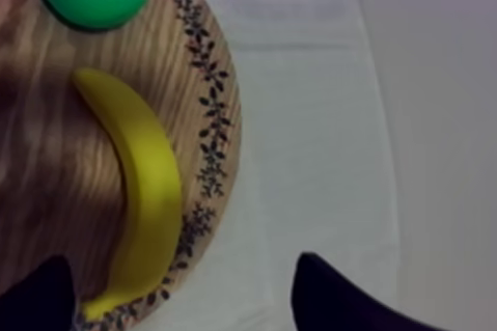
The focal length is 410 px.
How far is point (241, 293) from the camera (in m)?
0.299
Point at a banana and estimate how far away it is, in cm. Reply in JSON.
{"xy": [145, 251], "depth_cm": 22.1}
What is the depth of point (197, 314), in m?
0.281
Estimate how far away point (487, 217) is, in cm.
31.8
